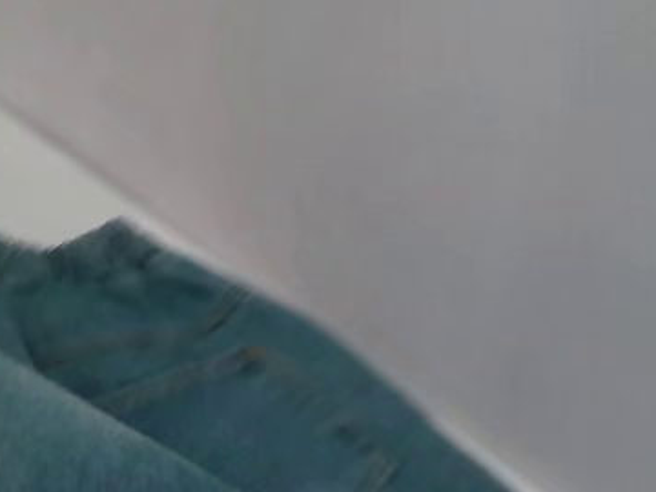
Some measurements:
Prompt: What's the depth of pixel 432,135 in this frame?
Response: Roughly 51.6 centimetres.

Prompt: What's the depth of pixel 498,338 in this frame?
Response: Roughly 51.7 centimetres.

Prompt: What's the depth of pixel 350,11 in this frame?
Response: Roughly 53.4 centimetres.

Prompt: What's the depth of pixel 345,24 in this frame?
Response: Roughly 53.9 centimetres.

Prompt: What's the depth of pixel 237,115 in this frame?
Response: Roughly 61.3 centimetres.

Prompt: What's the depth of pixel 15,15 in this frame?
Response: Roughly 77.2 centimetres.

